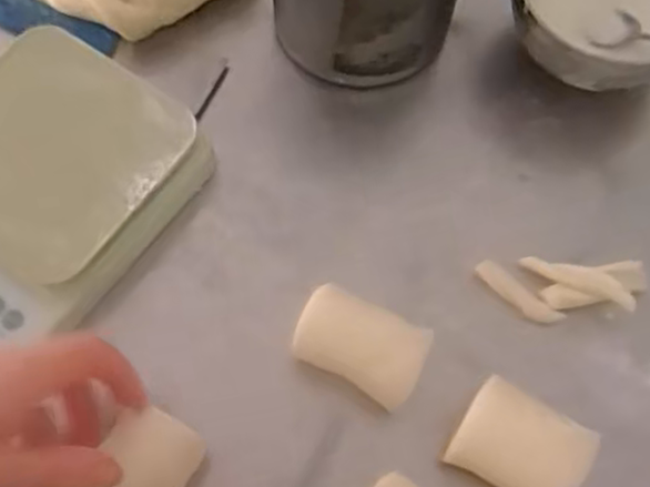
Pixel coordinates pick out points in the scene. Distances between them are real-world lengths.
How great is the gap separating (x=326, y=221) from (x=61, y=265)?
0.535 feet

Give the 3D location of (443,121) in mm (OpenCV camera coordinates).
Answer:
(78, -80, 521)

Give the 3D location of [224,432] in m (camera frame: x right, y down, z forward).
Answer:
(-0.058, 0.109, 0.420)

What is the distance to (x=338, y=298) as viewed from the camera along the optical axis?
40.3 cm

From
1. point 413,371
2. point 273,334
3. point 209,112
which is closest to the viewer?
point 413,371

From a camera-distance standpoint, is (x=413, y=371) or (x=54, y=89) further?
(x=54, y=89)

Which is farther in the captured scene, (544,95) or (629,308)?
(544,95)

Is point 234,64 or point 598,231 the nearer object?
point 598,231

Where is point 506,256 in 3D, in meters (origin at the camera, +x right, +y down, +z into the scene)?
(0.111, 0.010, 0.471)

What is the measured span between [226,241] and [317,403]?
0.117m

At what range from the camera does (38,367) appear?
13.01 inches

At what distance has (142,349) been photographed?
42.5 centimetres

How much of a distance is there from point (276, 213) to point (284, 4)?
151 mm

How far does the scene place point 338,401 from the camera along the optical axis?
0.429 metres

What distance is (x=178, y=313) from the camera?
17.25 inches

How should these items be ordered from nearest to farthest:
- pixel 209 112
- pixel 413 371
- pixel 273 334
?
1. pixel 413 371
2. pixel 273 334
3. pixel 209 112

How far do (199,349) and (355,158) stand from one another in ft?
0.547

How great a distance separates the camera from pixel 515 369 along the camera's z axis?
0.439m

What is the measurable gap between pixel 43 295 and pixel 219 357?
0.350 ft

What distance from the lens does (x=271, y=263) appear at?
1.520 ft

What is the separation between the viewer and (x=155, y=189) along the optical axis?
17.35 inches

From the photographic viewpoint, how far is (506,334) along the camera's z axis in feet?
1.463

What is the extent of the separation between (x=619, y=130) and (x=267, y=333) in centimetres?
26.1
